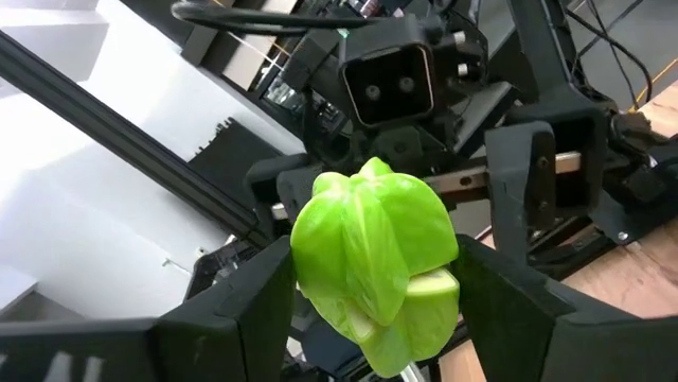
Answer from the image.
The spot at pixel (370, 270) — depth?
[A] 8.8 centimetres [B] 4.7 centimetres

A

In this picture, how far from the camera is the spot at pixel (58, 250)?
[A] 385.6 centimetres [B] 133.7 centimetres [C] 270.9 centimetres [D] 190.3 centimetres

C

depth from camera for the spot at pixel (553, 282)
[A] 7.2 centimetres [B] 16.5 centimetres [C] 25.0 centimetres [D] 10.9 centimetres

A

